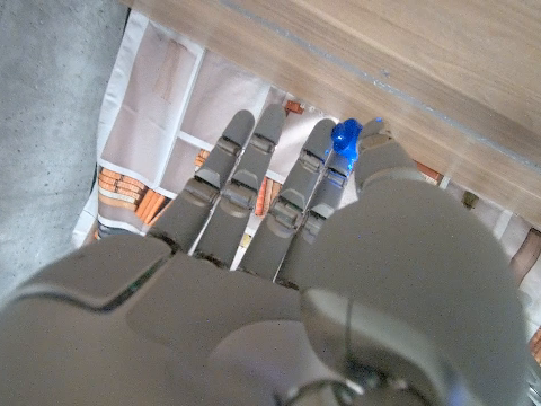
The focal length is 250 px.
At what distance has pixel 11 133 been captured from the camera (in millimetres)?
518

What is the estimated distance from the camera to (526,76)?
0.230 m

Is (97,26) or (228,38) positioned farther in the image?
(97,26)

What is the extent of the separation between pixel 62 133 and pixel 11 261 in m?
0.329

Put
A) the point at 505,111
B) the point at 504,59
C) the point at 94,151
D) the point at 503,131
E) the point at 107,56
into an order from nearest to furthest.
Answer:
the point at 504,59 → the point at 505,111 → the point at 503,131 → the point at 107,56 → the point at 94,151

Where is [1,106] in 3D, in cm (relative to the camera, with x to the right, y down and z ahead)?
(-51.5, -16.9, 48.1)

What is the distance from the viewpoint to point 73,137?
2.163 ft

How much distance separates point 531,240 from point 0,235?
1285mm

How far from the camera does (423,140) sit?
0.484 metres

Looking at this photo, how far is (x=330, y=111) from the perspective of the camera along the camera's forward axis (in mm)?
584

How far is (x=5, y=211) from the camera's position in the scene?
567mm

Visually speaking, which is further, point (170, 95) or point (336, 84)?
point (170, 95)

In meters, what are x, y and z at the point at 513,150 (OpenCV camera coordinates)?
(0.339, -0.067, 0.357)

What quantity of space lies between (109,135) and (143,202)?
0.189m

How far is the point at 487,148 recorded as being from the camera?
15.23 inches

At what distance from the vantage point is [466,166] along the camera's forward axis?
49.7 cm

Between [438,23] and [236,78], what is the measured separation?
19.87 inches

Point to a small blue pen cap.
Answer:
(345, 139)
